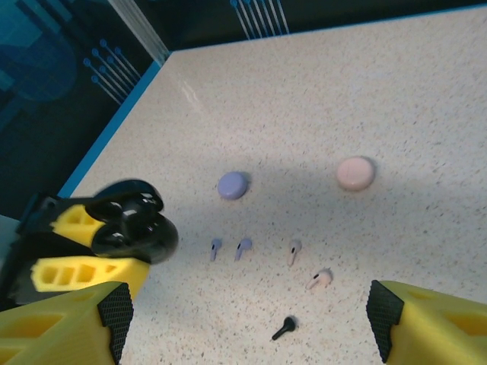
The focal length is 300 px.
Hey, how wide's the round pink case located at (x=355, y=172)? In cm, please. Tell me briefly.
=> Around 4.9 centimeters, I'd say.
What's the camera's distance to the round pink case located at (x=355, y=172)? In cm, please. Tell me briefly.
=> Estimated at 39.6 centimeters.
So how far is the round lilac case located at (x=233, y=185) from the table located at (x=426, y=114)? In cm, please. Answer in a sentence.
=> It comes to 29.8 centimeters.
